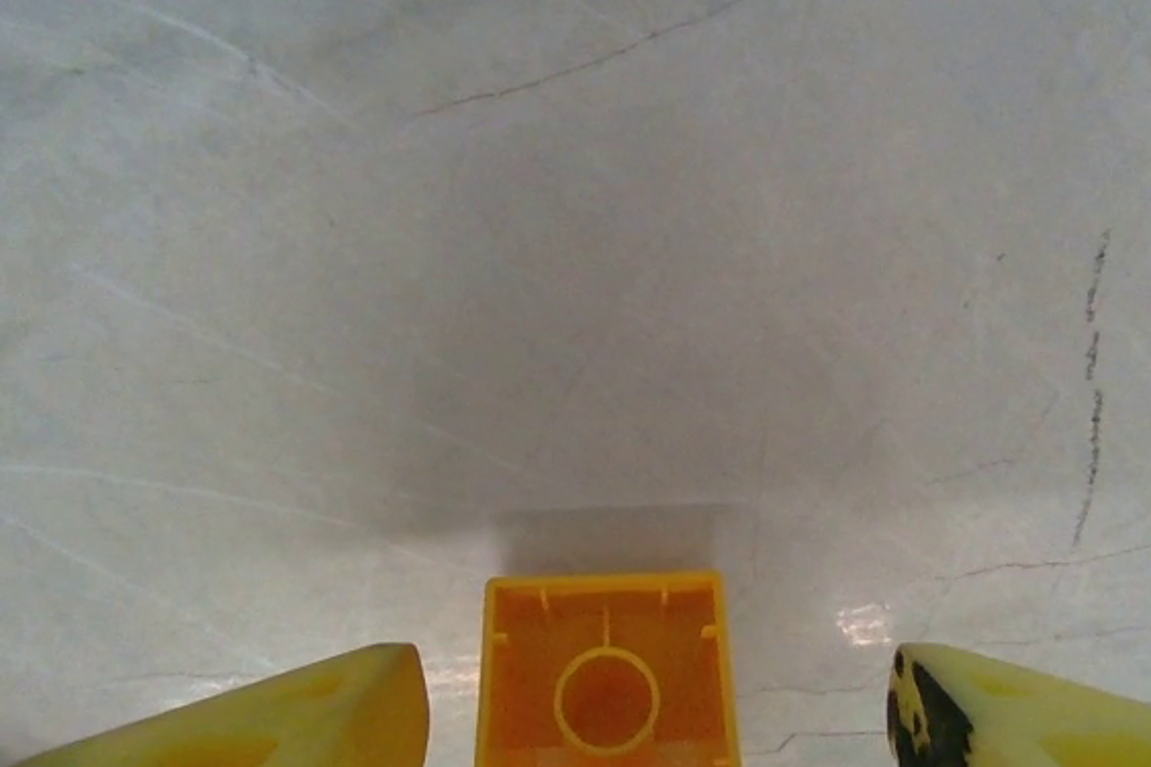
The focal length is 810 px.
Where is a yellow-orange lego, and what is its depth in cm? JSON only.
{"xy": [606, 718], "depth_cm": 10.2}
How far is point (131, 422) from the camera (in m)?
0.11
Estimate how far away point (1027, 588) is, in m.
0.12
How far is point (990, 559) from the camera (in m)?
0.12
